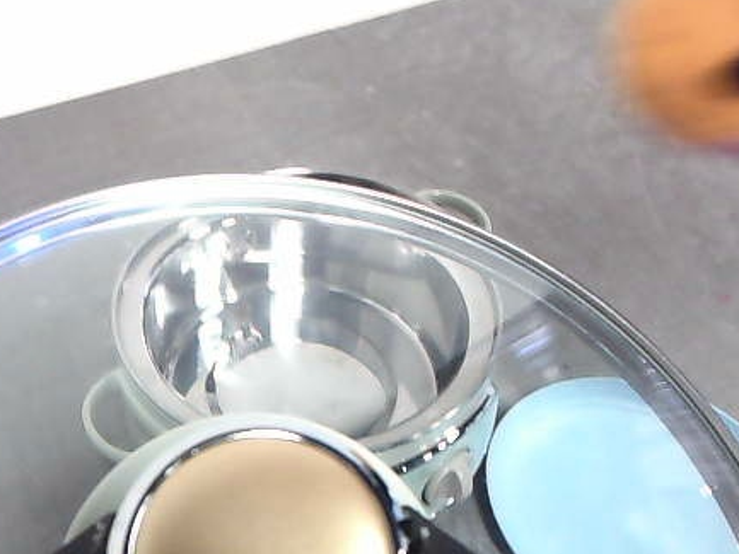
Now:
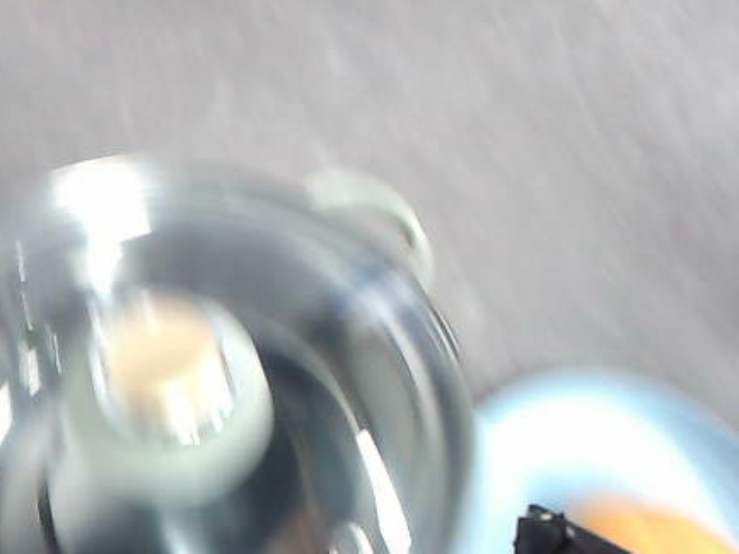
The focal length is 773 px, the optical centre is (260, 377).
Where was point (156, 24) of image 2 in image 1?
[335, 138]
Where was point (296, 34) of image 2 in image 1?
[435, 151]
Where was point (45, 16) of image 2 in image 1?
[260, 127]
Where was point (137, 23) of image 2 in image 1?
[322, 136]
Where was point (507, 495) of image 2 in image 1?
[554, 451]
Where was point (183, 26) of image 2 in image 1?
[354, 140]
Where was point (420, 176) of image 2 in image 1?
[516, 244]
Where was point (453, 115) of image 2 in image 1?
[548, 209]
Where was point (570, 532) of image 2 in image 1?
on the gripper
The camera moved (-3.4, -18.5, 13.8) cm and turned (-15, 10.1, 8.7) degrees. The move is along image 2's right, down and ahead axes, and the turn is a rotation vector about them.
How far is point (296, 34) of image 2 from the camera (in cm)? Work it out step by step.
Same point in image 1: (435, 151)
Lens distortion: small
Corrected for the turn = (435, 151) rotated by (15, -10.1, -8.7) degrees = (252, -102)
Shift in y = -102 - 34 = -136 px
Pixels from centre = -102 - 377 = -479 px
Depth = (focal length * move down - pixels from centre * move ahead) / shift = (773 * (-18.5) - (-479) * 13.8) / (-136) = (-14300.5 - (-6610.2)) / (-136) = -7690.3 / (-136) = 56.5 cm
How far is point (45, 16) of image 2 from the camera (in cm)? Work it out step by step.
Same point in image 1: (260, 127)
Lens distortion: small
Corrected for the turn = (260, 127) rotated by (15, -10.1, -8.7) degrees = (51, -117)
Shift in y = -117 - 16 = -133 px
Pixels from centre = -117 - 377 = -494 px
Depth = (focal length * move down - pixels from centre * move ahead) / shift = (773 * (-18.5) - (-494) * 13.8) / (-133) = (-14300.5 - (-6817.2)) / (-133) = -7483.3 / (-133) = 56.3 cm
